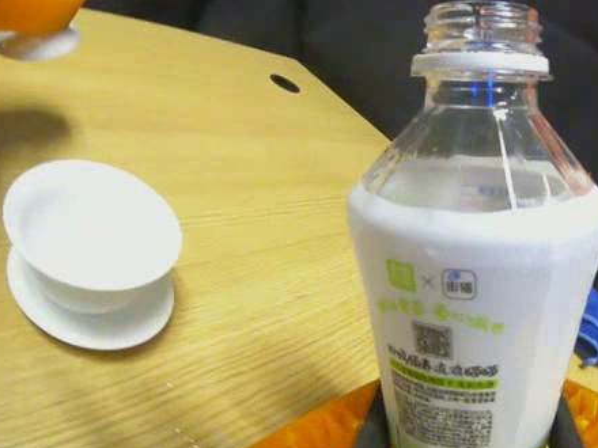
The actual distance between the point at (324, 35) and the point at (356, 3) is close to 92 millimetres.
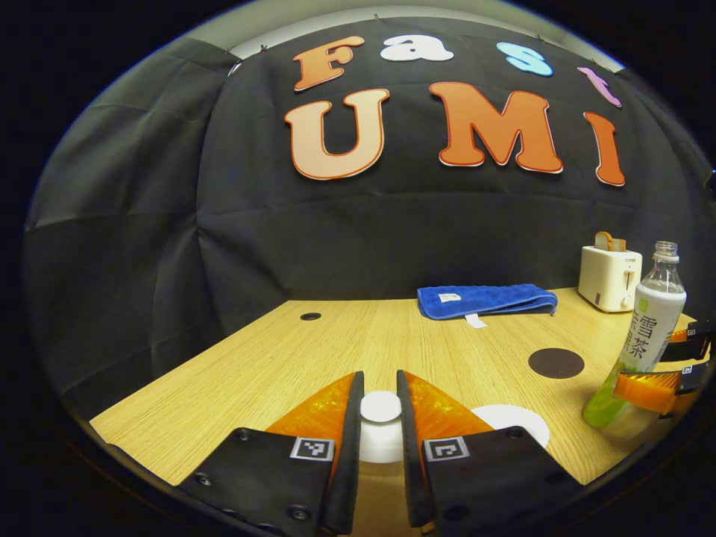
The actual distance between the point at (536, 314) and the point at (444, 347) is close to 251 millimetres.
